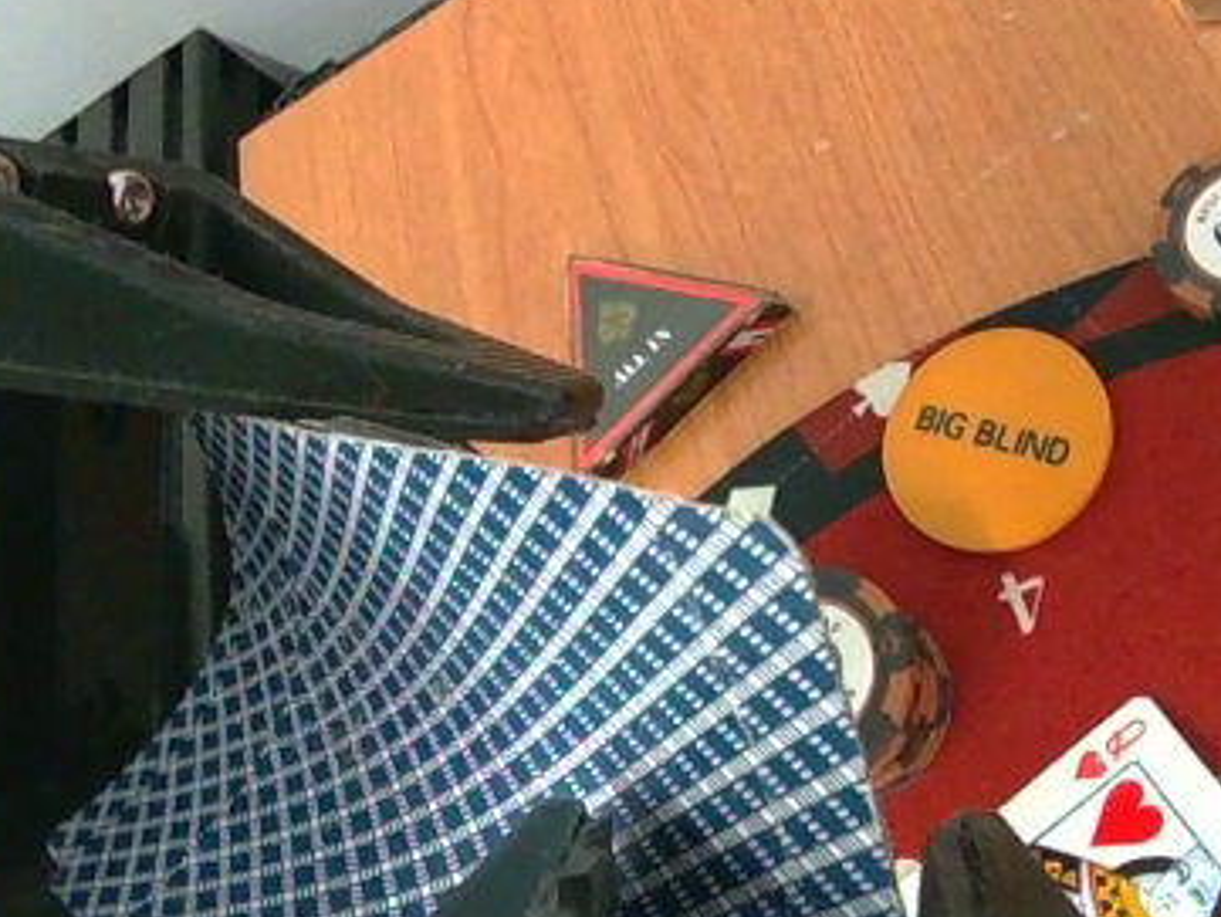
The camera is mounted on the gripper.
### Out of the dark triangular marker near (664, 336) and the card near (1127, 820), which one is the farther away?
the dark triangular marker

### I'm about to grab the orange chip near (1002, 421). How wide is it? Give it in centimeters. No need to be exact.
about 5 centimeters

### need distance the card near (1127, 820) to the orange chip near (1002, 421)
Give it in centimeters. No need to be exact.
about 8 centimeters

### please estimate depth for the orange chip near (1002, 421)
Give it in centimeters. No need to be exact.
about 27 centimeters

